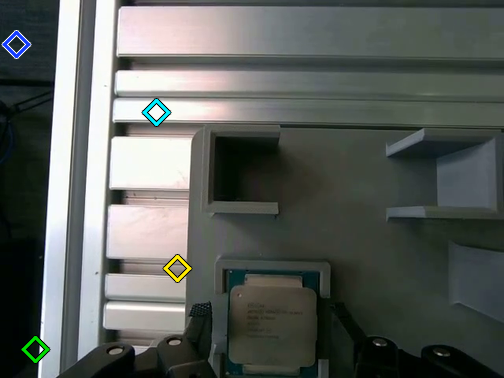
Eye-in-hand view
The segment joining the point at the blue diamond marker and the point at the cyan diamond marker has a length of 130 cm.
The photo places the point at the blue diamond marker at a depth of 111 cm.
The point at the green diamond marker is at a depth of 104 cm.
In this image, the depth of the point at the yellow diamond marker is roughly 18 cm.
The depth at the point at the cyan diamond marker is 18 cm.
